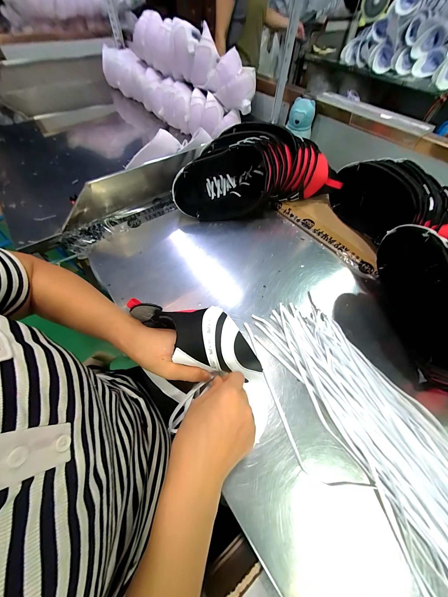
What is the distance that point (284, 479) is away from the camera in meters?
0.290

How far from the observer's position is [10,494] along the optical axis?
133 millimetres

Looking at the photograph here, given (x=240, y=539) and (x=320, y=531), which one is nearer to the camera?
(x=320, y=531)

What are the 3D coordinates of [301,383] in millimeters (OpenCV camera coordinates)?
(130, 143, 354)

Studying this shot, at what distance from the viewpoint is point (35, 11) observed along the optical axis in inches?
41.57

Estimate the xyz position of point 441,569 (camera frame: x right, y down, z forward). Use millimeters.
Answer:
(252, 314, 244)

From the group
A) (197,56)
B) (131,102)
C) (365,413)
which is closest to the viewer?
(365,413)

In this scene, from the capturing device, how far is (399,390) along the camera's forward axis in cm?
35.1

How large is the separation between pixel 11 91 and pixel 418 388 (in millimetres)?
2039

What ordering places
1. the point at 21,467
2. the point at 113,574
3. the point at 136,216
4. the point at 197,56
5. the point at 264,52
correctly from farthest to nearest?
the point at 264,52
the point at 197,56
the point at 136,216
the point at 113,574
the point at 21,467

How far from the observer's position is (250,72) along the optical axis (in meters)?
0.667

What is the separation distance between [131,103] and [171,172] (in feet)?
3.080

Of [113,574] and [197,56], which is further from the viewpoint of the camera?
[197,56]

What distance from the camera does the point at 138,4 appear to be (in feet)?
3.973

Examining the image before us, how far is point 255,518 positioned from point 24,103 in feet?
6.426

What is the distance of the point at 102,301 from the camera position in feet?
0.997

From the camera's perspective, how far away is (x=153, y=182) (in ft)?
2.044

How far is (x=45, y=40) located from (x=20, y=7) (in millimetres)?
119

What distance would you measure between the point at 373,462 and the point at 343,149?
0.792m

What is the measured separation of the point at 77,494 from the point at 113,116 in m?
1.841

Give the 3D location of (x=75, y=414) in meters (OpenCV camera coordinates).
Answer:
(-0.130, 0.102, 0.185)

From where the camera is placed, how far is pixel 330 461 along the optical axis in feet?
0.984

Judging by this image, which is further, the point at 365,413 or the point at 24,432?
the point at 365,413
